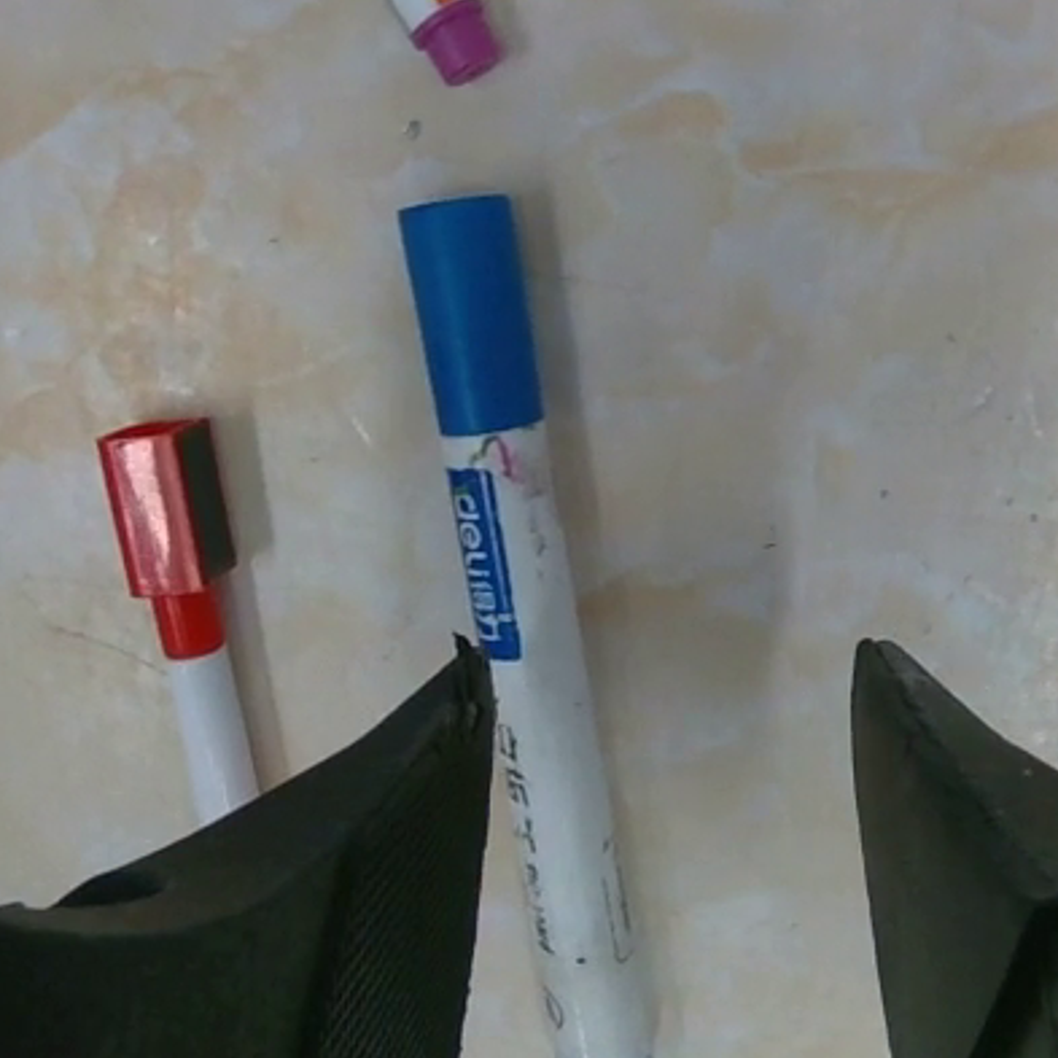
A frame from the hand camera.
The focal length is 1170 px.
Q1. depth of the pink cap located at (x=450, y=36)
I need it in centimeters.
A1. 15.0 cm

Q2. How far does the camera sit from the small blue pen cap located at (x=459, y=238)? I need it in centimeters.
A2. 15.2 cm

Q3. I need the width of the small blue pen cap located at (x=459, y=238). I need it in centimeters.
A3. 1.4 cm

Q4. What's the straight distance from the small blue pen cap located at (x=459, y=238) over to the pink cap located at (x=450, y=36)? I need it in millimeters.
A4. 26 mm

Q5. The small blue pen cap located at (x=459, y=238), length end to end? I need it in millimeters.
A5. 30 mm

